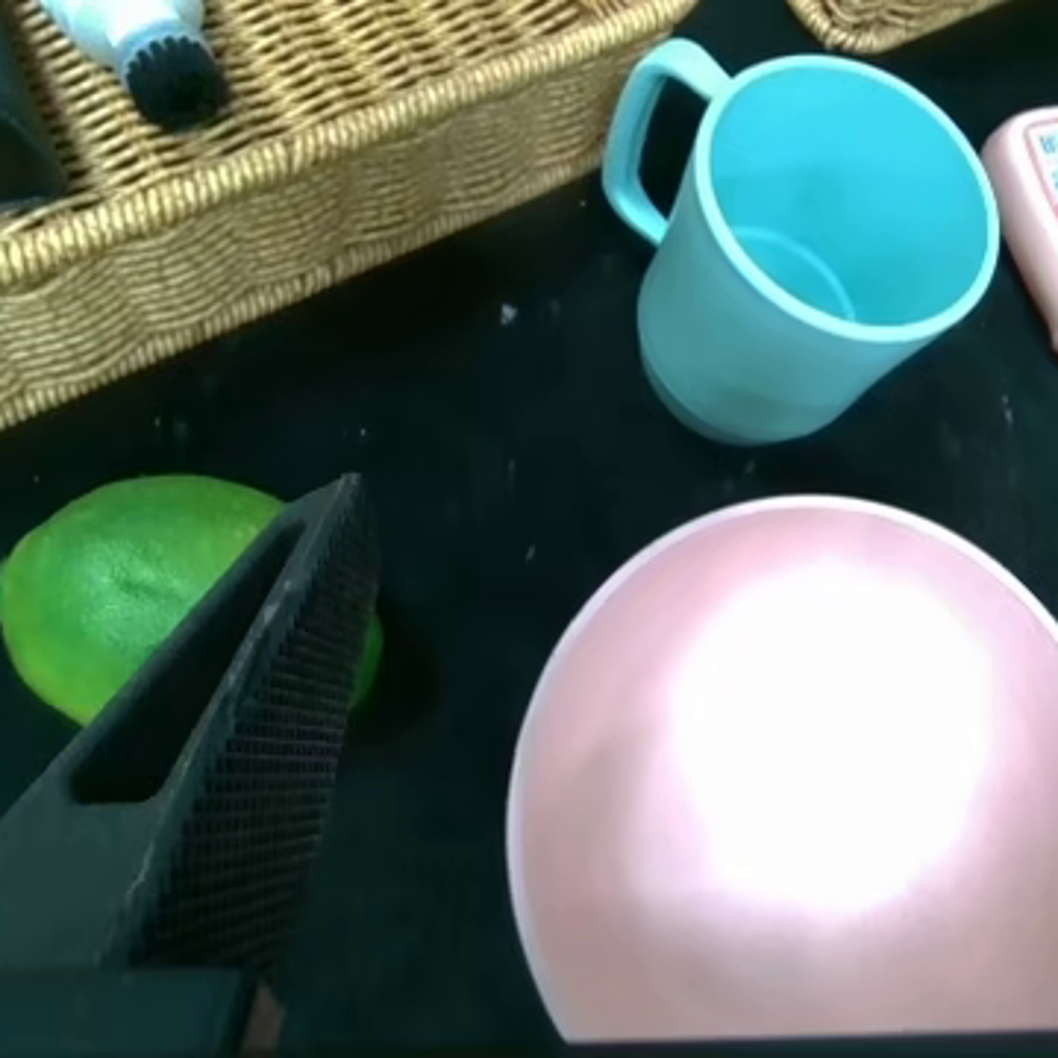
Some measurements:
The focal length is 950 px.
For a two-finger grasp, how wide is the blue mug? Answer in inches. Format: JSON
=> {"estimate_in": 3.4}
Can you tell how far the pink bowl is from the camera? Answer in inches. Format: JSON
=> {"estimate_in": 10.7}
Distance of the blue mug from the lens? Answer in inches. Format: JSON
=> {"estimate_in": 11.7}
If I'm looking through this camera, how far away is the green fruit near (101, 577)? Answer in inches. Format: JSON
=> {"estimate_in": 7.8}
